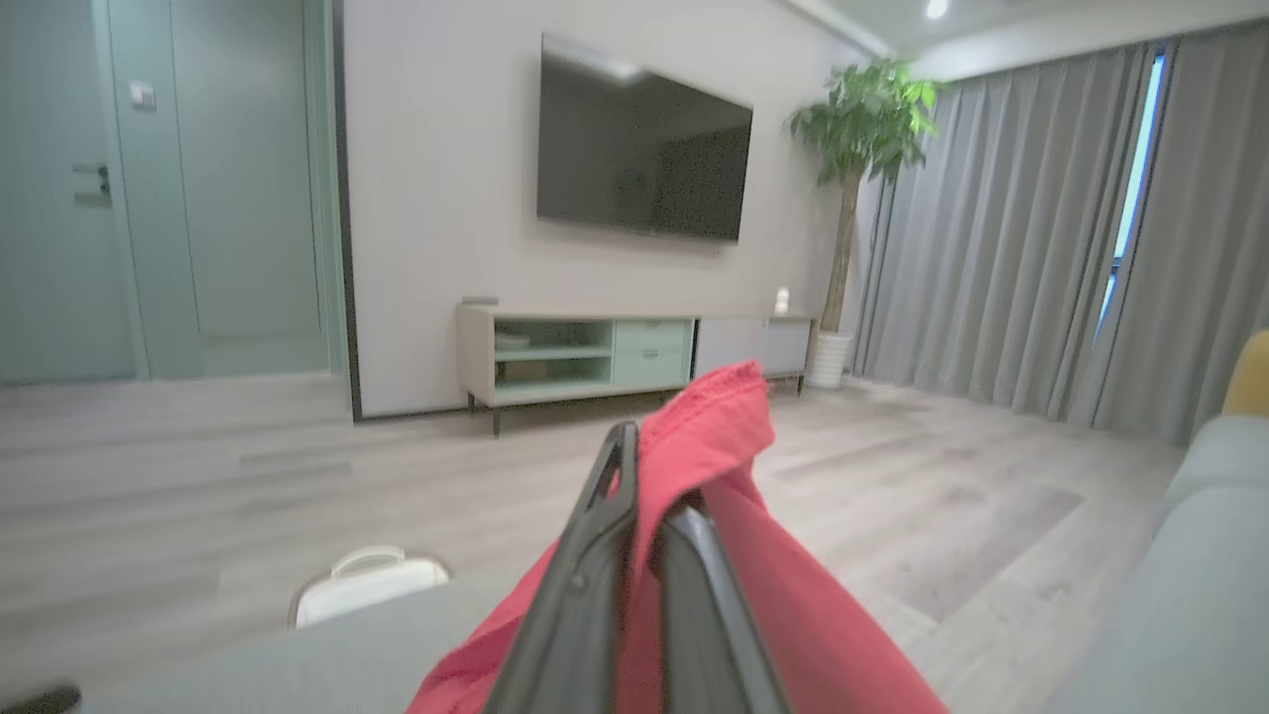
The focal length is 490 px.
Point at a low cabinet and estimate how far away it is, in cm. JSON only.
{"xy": [594, 351], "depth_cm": 209.7}
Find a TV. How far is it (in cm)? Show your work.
Position in the image: (645, 143)
Endpoints: (628, 230), (650, 71)
Apparent span = sqrt((650 - 628)**2 + (230 - 71)**2) = 161 px
Actual span ~ 71.3 cm
Distance = focal length * actual span / apparent span = 490 * 71.3 / 161 = 217.0 cm
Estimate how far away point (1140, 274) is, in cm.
242.6
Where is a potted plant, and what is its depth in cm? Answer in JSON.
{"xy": [863, 108], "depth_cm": 261.3}
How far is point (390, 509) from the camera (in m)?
1.334
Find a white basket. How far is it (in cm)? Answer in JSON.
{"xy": [368, 585], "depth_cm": 84.5}
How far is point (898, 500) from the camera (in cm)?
159.2
